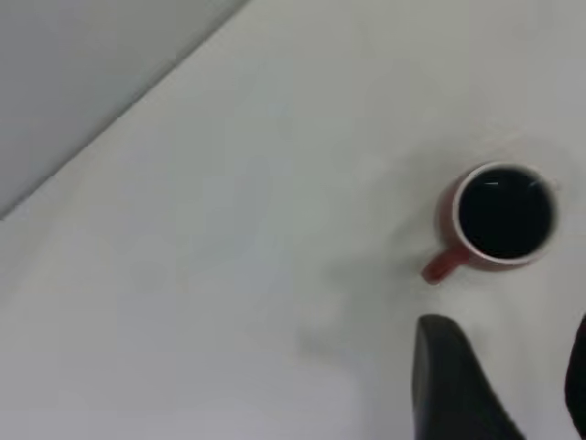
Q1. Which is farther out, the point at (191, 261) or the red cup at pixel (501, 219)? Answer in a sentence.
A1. Between the point at (191, 261) and the red cup at pixel (501, 219), the more distant from the lens is the point at (191, 261).

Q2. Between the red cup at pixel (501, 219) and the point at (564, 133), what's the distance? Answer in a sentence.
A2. Measured point to point, the red cup at pixel (501, 219) and the point at (564, 133) are 4.5in apart.

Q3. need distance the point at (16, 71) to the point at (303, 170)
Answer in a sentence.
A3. The actual distance between the point at (16, 71) and the point at (303, 170) is close to 10.6in.

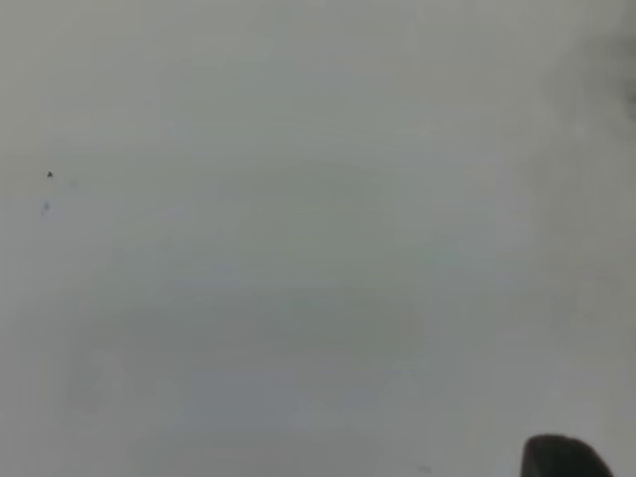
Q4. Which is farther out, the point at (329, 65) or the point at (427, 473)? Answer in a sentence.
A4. Between the point at (329, 65) and the point at (427, 473), the more distant from the lens is the point at (329, 65).

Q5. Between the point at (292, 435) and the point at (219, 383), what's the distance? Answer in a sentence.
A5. Measured point to point, the point at (292, 435) and the point at (219, 383) are 1.9in apart.

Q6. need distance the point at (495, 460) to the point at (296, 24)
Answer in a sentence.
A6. The actual distance between the point at (495, 460) and the point at (296, 24) is close to 11.8in.

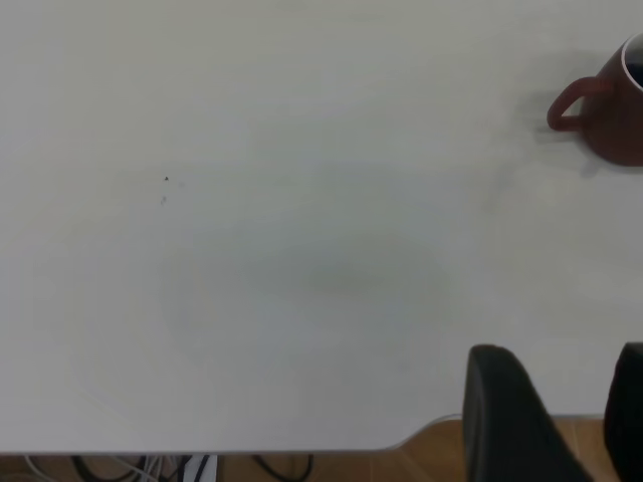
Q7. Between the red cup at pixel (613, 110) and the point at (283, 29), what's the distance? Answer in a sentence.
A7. Measured point to point, the red cup at pixel (613, 110) and the point at (283, 29) are 12.9in apart.

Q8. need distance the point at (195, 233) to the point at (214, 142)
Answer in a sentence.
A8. The actual distance between the point at (195, 233) and the point at (214, 142) is close to 3.8in.

